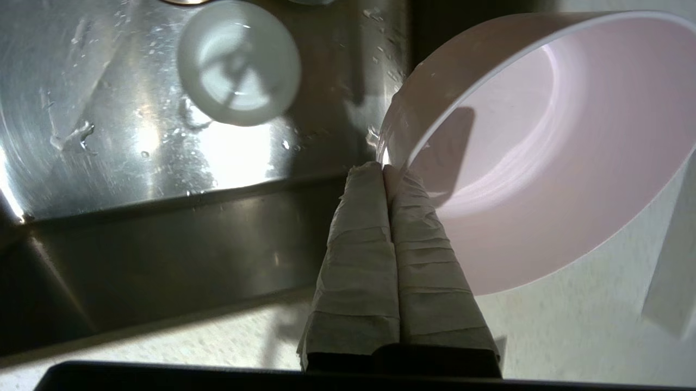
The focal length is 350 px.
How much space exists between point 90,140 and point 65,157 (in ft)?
0.107

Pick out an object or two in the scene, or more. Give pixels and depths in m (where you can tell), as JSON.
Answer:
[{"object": "stainless steel sink", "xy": [109, 233], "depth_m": 0.385}, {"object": "pale pink round bowl", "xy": [544, 152]}, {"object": "speckled white stone counter", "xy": [570, 336], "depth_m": 0.362}]

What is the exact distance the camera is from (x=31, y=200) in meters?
0.380

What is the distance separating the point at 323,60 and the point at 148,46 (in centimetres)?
18.6

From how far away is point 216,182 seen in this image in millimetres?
420

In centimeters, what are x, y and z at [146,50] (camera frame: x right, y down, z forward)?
(-21.2, -15.4, 36.4)

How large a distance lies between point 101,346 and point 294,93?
0.302 meters

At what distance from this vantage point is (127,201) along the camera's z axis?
0.402m

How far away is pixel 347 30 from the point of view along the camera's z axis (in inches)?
15.97

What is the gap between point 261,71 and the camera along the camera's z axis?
39.3cm

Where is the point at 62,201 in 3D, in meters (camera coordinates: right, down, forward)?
(-0.320, 0.005, 0.387)

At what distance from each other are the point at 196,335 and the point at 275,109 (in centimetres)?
26.0

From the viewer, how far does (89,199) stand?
0.392 metres

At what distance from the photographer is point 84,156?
0.380 meters

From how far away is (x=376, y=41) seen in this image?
418 mm
